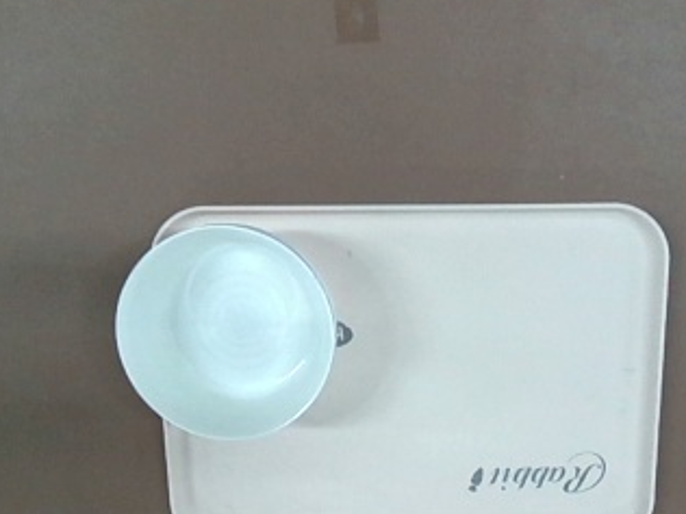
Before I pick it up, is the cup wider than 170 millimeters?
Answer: Nope.
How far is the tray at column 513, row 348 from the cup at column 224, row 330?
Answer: Around 174 millimeters.
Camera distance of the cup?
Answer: Around 497 millimeters.
